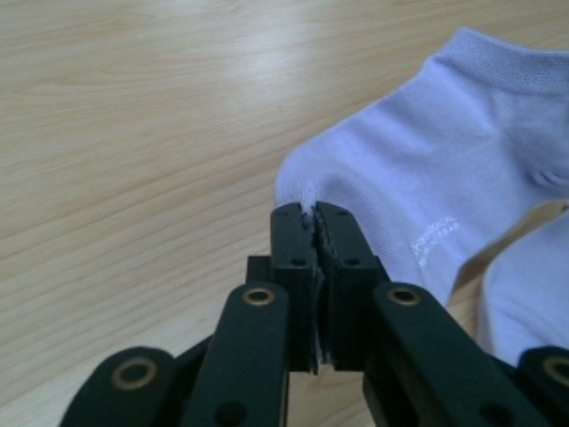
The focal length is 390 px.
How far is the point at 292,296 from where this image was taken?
7.9cm

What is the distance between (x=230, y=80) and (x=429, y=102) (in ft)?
0.488

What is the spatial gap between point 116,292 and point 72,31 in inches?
8.27

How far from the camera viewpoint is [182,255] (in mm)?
189

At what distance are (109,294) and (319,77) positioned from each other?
0.663ft

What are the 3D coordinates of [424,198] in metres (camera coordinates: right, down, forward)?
(0.057, -0.006, 0.160)

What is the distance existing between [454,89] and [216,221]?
127 millimetres

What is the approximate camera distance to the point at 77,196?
198mm

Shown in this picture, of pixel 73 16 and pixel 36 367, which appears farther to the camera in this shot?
pixel 73 16

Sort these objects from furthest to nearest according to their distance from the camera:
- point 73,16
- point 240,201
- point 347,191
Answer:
point 73,16 > point 240,201 > point 347,191

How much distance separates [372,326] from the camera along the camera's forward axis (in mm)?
73

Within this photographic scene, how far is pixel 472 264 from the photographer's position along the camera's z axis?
8.21 inches

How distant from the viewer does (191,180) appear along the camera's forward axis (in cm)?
21.4

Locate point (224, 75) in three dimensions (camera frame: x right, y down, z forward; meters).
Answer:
(-0.042, -0.096, 0.268)

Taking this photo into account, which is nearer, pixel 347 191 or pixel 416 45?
pixel 347 191

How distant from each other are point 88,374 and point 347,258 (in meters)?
0.133

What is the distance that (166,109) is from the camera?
0.242 m

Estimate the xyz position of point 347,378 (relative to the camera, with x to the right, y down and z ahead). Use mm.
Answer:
(27, 71, 168)

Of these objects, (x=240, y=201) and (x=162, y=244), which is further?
(x=240, y=201)

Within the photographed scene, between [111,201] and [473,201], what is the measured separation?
176 millimetres

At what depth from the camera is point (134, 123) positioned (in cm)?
23.2

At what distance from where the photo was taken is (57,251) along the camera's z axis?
0.592 feet

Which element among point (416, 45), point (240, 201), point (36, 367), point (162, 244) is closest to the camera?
point (36, 367)
